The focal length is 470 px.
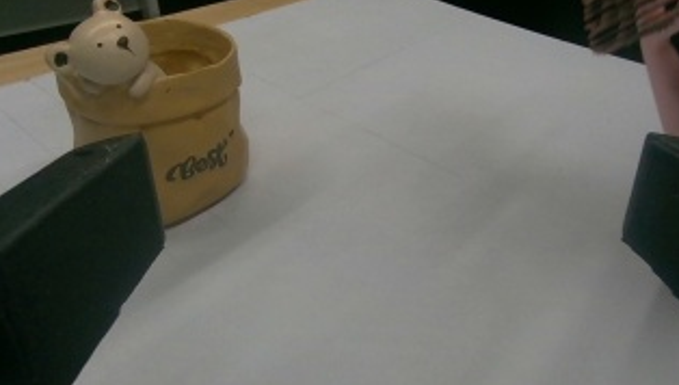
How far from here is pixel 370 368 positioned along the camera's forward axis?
0.609ft

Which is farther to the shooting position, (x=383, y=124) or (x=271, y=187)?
(x=383, y=124)

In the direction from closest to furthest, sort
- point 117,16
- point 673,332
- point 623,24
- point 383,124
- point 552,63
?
point 623,24
point 117,16
point 673,332
point 383,124
point 552,63

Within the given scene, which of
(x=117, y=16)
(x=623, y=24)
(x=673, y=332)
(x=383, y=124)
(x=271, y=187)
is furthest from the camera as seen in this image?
(x=383, y=124)

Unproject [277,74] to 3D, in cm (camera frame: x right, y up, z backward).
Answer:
(-4.8, 9.4, -37.4)

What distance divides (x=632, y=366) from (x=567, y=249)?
2.62 inches

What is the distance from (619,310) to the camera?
0.211 meters

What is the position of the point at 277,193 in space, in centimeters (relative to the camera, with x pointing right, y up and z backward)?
(-3.4, 0.0, -26.3)

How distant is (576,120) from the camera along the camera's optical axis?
13.60 inches

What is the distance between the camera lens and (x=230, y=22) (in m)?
0.454

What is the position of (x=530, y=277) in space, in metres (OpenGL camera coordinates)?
(0.093, -0.042, -0.224)

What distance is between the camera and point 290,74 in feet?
1.232

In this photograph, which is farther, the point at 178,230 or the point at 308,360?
the point at 178,230

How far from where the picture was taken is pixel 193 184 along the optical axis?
0.230 meters

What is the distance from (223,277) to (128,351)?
4.7cm

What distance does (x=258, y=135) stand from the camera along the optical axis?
307 mm

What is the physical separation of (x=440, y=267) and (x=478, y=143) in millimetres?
120

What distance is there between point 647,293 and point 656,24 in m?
0.134

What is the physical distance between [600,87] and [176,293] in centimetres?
37.4

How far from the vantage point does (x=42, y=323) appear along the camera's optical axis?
60mm

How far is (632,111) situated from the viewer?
0.363 metres

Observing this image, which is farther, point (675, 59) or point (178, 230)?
point (178, 230)

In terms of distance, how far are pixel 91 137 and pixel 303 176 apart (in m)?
0.110
